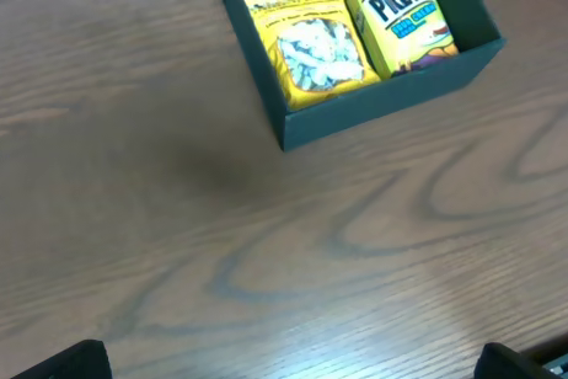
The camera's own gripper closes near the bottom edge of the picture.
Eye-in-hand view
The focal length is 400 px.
Prompt: What planar move lines the claw up with the yellow packet near (305,26), no forward motion (mm)? Reply in plain English.
Response: Move 16mm to the right and 73mm up.

Prompt: What distance is the yellow packet near (305,26) from the camera at (mm)? Reply in plain English.
Response: It's 374mm away.

